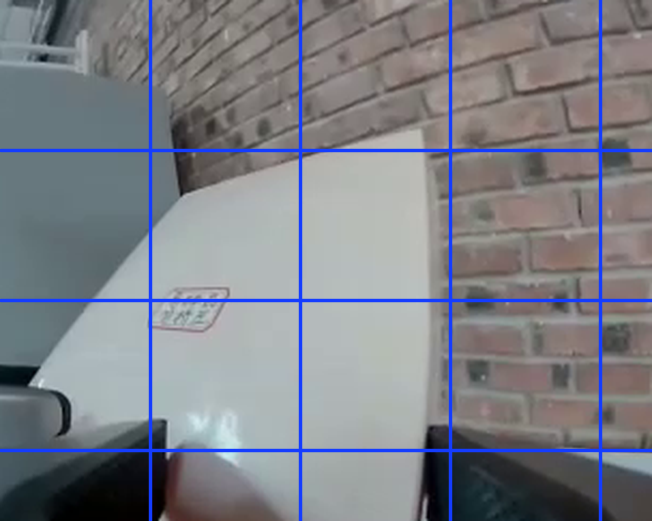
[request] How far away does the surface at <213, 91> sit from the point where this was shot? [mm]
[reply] Roughly 660 millimetres.
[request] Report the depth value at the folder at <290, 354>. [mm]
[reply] Roughly 99 millimetres.
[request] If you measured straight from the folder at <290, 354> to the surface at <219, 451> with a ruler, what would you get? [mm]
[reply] Roughly 37 millimetres.
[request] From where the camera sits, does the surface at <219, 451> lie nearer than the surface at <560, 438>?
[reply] Yep.
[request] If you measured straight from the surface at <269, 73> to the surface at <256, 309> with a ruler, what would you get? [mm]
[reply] Roughly 600 millimetres.
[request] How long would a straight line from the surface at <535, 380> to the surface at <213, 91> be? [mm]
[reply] Roughly 823 millimetres.
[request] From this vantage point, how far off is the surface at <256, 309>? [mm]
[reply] Roughly 114 millimetres.
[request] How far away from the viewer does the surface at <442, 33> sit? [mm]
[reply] Roughly 399 millimetres.
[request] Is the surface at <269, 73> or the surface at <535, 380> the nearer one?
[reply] The surface at <535, 380>.
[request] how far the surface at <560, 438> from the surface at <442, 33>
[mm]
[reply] Roughly 610 millimetres.
